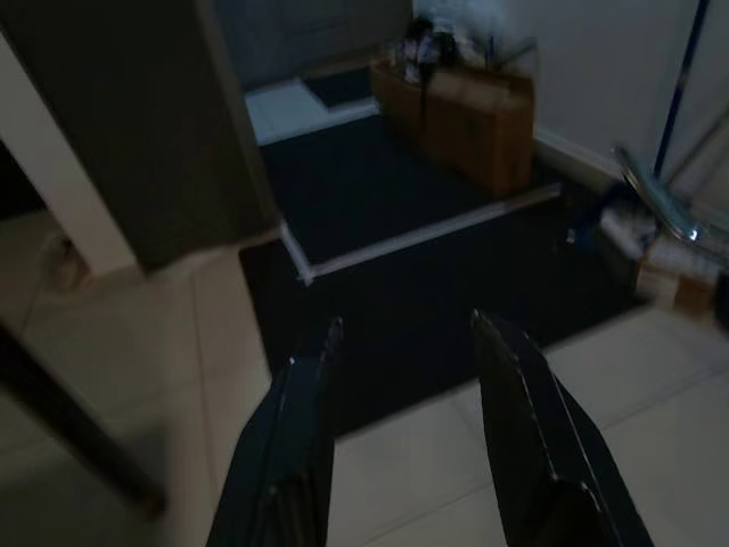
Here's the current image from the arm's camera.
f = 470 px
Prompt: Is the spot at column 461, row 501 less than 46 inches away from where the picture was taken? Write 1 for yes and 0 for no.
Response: 1

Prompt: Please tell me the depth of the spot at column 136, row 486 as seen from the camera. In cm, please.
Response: 84.9 centimetres

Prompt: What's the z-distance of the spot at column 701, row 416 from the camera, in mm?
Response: 885 millimetres

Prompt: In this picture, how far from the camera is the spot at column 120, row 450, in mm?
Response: 828 millimetres

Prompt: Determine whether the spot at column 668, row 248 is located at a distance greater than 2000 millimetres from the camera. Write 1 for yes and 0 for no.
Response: 0

